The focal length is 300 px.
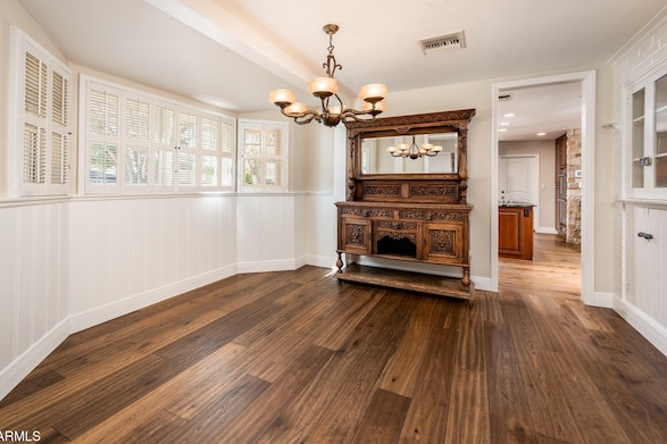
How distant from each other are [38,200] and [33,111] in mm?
608

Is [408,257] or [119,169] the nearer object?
[119,169]

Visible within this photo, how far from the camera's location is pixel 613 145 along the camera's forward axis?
3.22 metres

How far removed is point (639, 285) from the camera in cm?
282

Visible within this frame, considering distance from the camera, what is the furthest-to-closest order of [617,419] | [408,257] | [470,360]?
[408,257] > [470,360] > [617,419]

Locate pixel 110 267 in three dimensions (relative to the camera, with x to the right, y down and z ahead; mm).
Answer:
(-2148, 437, 2877)

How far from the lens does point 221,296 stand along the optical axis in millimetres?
3474

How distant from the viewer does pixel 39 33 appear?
2050 millimetres

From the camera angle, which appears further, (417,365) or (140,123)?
(140,123)

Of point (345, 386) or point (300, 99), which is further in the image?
point (300, 99)

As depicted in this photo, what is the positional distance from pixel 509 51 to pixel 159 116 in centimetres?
369

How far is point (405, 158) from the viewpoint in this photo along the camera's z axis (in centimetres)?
399

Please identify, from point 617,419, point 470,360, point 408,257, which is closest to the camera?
point 617,419

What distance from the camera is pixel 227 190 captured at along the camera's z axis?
4253 mm

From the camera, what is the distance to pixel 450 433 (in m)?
1.56

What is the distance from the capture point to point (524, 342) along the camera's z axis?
252 centimetres

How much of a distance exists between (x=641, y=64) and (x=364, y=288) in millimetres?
3385

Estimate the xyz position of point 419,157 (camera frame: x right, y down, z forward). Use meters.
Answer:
(1.09, -0.82, 3.88)

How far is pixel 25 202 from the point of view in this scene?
193cm

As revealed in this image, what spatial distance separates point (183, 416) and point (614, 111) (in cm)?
455

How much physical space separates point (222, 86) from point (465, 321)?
3.52m

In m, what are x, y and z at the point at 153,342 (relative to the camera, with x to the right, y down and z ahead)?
(-1.44, 0.96, 2.42)

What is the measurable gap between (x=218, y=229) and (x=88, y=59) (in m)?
2.27
